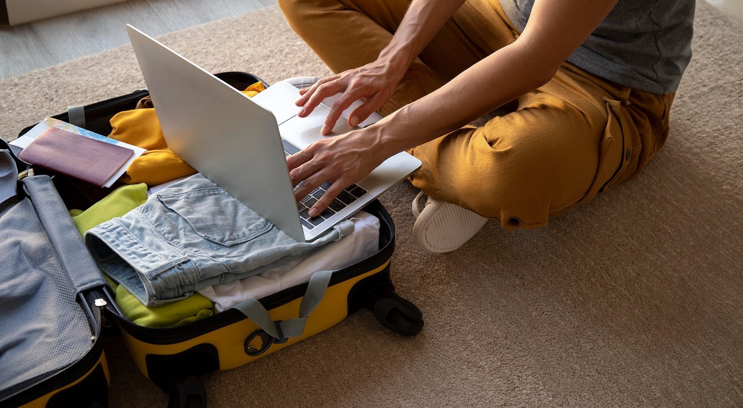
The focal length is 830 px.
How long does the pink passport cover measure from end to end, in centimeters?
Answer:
Approximately 13.2 centimetres
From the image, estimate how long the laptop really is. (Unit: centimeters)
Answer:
Approximately 35.9 centimetres
